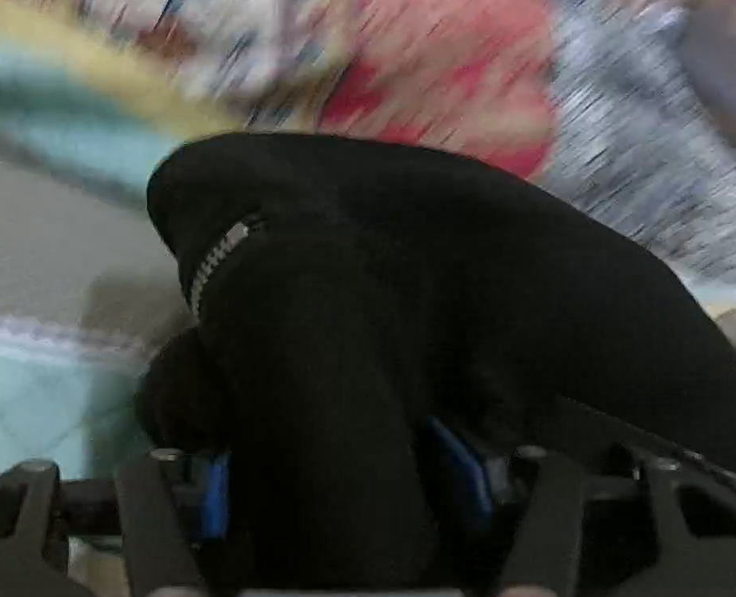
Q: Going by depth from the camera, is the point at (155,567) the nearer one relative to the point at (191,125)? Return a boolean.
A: true
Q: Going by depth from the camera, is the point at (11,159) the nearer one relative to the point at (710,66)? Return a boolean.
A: true
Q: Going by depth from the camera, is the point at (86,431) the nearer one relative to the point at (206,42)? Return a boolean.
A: true
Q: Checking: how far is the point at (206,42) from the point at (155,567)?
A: around 335 mm
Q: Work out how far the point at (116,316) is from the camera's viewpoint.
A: around 248 mm
